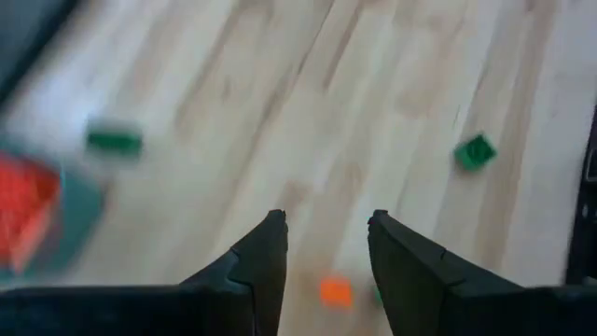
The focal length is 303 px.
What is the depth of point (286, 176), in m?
0.369
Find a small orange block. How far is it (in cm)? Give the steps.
Pixel: (333, 291)
Endpoints: (320, 291), (351, 291)
Apparent size = 351 - 320 = 31 px
Actual size ~ 3.3 cm
Distance = focal length * actual size / apparent size = 303 * 3.3 / 31 = 32.3 cm
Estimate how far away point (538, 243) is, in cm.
33.1
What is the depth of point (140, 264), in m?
0.348
